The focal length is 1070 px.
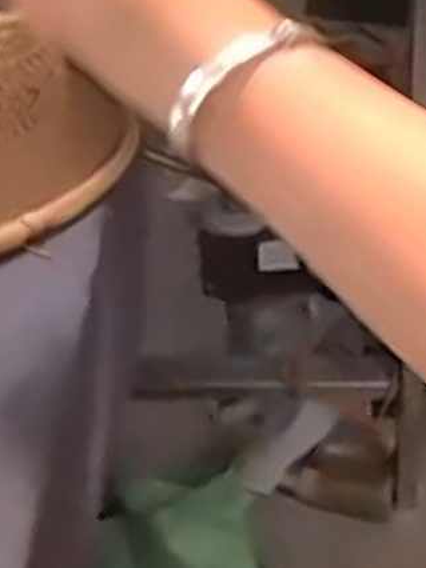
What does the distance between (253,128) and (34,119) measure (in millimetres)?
281

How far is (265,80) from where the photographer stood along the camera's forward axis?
0.337 m

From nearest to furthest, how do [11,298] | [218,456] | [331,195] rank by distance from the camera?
[331,195], [11,298], [218,456]

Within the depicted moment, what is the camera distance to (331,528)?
108.0 cm

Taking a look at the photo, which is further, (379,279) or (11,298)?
(11,298)

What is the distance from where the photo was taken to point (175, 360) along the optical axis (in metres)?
0.983

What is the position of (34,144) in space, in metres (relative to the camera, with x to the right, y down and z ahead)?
(-0.100, -0.078, 0.602)

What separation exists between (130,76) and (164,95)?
14 millimetres

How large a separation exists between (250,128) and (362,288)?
65 mm

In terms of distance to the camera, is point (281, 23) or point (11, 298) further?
point (11, 298)

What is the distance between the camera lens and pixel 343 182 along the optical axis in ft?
1.094

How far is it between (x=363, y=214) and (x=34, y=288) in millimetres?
277

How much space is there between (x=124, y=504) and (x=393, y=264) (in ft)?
1.606

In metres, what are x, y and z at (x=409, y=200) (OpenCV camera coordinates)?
(0.062, -0.026, 0.331)

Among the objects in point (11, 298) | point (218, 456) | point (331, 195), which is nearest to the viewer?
point (331, 195)

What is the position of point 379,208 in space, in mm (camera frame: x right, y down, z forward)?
(52, -24, 332)

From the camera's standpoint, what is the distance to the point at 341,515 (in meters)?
1.082

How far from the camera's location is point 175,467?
3.668ft

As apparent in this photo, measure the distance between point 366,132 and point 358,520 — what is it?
79.8cm

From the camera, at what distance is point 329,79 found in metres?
0.343

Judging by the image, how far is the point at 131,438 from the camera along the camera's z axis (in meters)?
1.118

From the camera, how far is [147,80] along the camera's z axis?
364 millimetres
